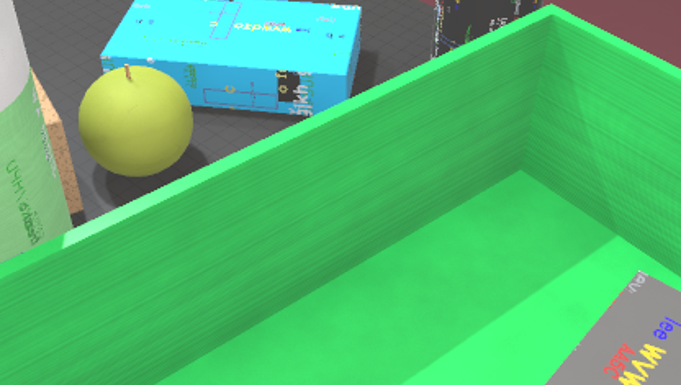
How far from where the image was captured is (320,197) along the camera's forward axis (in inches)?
17.39

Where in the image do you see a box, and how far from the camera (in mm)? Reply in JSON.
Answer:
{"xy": [243, 49], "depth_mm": 612}

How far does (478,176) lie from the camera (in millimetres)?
538

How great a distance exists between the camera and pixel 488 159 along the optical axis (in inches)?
21.03

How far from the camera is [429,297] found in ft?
1.590

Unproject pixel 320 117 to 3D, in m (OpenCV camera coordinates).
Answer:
(-0.010, -0.037, 0.415)

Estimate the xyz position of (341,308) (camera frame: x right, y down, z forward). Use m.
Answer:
(0.000, 0.065, 0.477)

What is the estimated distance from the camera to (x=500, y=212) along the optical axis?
538 millimetres

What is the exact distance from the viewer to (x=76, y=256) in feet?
1.159

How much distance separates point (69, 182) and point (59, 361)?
16.8 centimetres

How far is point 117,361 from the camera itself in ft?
1.336

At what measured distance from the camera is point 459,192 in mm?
533
